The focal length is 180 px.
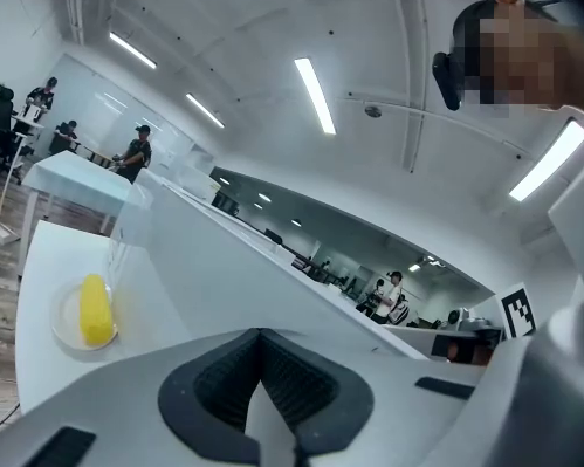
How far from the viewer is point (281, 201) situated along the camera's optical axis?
18.862 feet

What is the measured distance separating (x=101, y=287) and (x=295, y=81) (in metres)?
4.014

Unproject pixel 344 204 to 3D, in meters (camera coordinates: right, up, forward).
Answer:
(1.073, 0.593, 3.589)

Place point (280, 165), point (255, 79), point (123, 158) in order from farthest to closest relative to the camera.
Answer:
point (280, 165)
point (255, 79)
point (123, 158)

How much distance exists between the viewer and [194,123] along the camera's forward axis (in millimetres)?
4220

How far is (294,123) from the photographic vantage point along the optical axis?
4.012 meters

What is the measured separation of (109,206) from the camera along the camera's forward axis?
2.517 ft

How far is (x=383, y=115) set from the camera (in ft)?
8.406

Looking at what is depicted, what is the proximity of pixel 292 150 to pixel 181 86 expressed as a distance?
11.622ft

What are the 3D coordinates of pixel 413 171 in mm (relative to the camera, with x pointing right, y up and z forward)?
(2381, 1199, 3122)

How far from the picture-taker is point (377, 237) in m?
5.015

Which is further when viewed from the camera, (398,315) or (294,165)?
(294,165)

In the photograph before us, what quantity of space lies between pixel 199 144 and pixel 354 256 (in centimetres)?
572.6

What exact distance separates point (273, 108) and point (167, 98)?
9.270 feet

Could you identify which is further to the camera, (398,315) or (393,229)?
(393,229)

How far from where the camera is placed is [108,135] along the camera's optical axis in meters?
2.495

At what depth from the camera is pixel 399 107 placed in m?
1.717

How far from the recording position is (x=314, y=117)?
354.3cm

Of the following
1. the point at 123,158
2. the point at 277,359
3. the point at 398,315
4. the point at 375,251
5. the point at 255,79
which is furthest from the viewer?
the point at 375,251

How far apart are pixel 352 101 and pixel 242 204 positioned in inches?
187.78

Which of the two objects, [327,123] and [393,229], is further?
[393,229]

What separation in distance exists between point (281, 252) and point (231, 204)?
5592 mm

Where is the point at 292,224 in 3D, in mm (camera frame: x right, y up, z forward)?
(5, 298, 5591)
